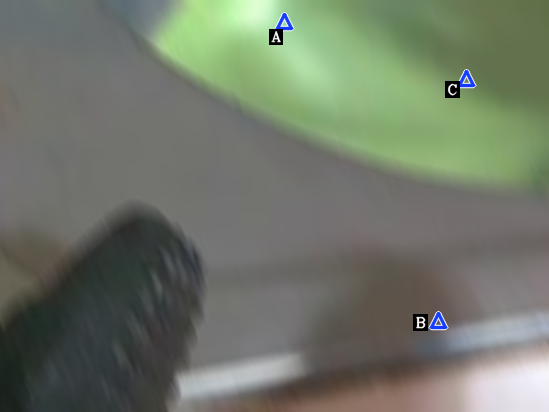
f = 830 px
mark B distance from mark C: 8.7 in.
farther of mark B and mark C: Mark C.
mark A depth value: 15.5 in.
